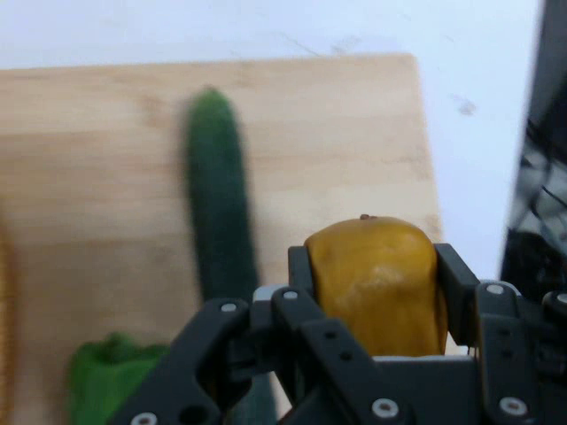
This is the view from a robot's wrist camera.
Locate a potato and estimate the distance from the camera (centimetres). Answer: potato not visible
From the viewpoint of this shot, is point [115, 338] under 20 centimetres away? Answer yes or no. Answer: no
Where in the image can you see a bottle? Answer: can't see any bottle
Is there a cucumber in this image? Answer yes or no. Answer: yes
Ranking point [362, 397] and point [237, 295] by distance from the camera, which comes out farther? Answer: point [237, 295]
